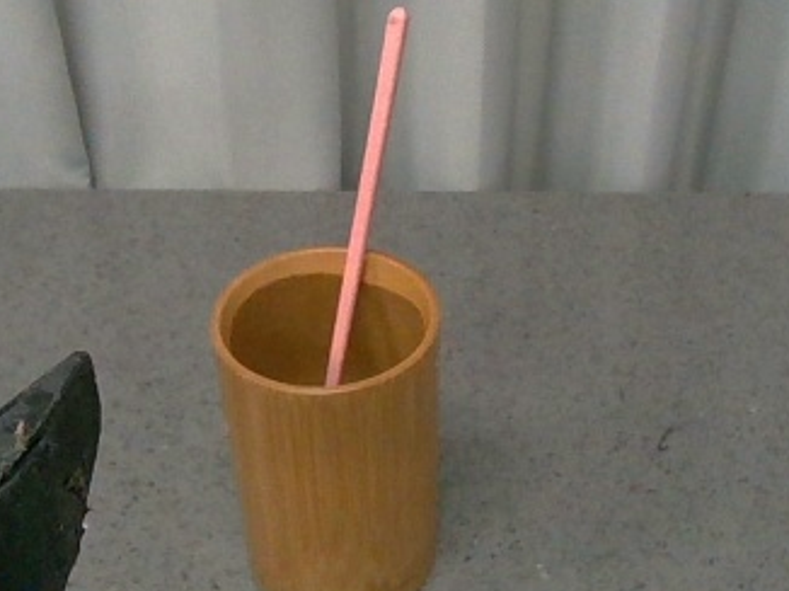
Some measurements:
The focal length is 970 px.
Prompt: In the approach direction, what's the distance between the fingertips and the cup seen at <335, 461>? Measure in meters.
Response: It's 0.158 meters.

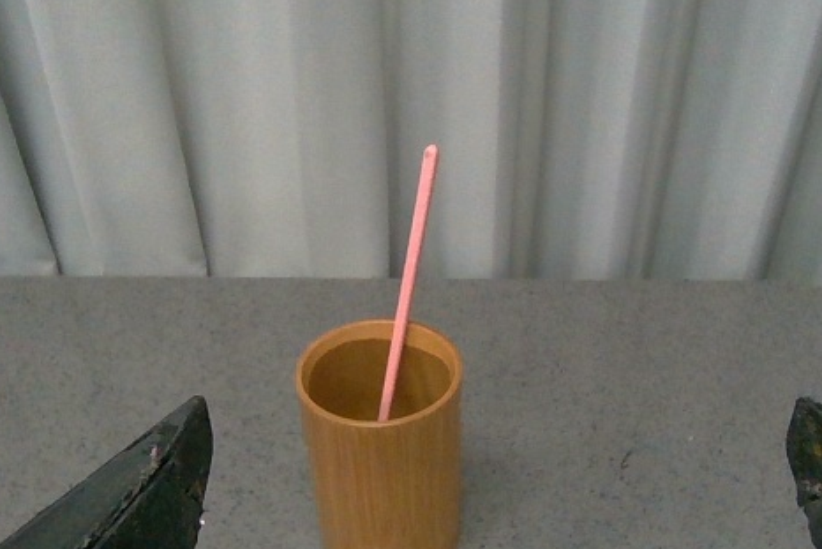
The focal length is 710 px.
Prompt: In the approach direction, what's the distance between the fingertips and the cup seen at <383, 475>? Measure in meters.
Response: It's 0.159 meters.

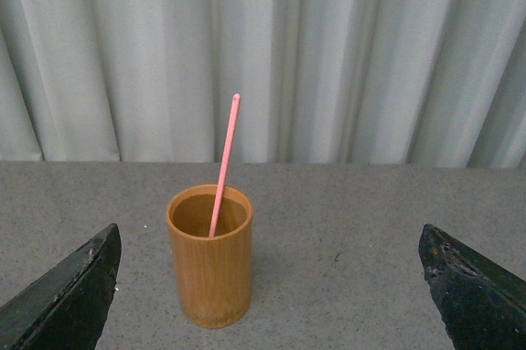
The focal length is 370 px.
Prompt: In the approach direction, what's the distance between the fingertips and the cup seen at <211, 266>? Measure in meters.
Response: It's 0.158 meters.

